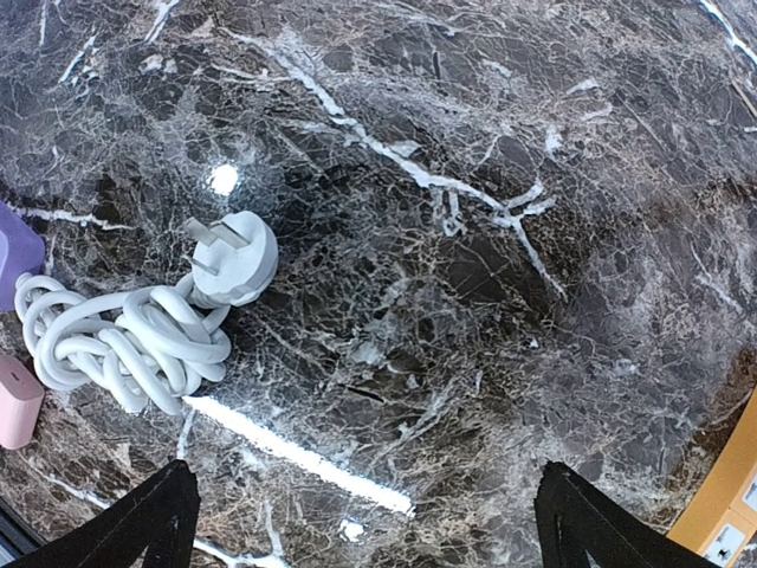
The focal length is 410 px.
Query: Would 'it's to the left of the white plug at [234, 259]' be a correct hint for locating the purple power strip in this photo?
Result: Yes
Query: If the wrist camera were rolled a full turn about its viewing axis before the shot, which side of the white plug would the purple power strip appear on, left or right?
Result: Left
